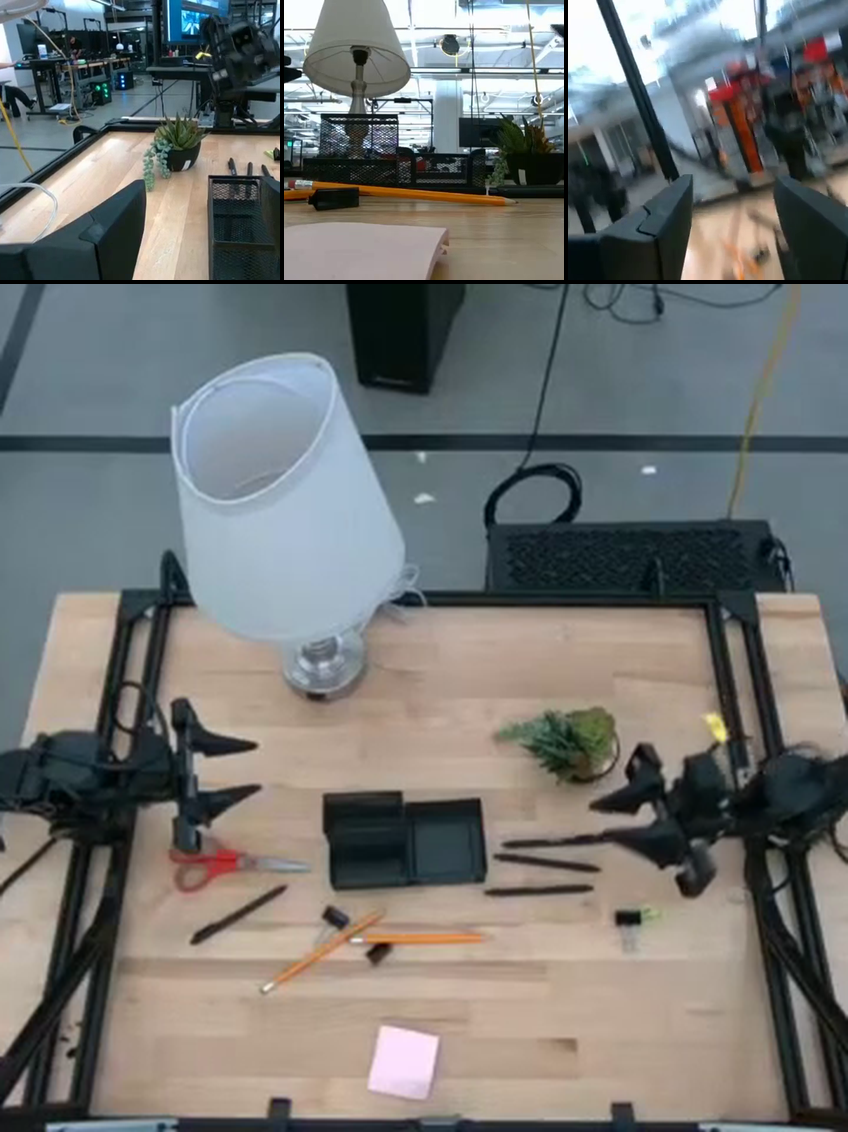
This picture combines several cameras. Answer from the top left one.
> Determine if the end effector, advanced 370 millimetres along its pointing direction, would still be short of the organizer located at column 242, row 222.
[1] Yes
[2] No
2
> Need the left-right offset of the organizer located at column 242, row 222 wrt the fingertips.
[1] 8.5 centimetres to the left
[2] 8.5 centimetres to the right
2
